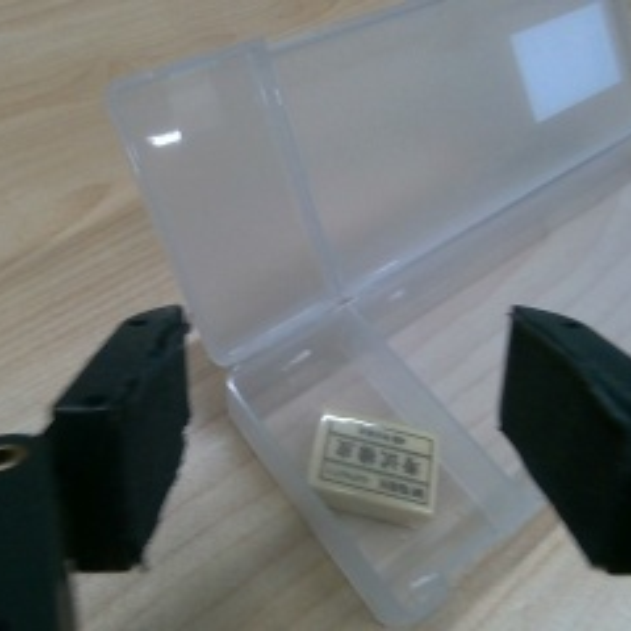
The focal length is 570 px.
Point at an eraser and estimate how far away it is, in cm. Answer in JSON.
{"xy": [374, 466], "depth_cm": 14.7}
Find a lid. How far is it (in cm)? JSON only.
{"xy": [414, 145], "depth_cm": 17.5}
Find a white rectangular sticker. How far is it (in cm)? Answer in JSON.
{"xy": [563, 61], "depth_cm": 20.9}
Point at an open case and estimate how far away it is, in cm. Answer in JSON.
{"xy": [471, 335], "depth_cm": 18.7}
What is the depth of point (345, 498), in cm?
14.4
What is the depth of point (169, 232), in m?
0.135
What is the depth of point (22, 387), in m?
0.159
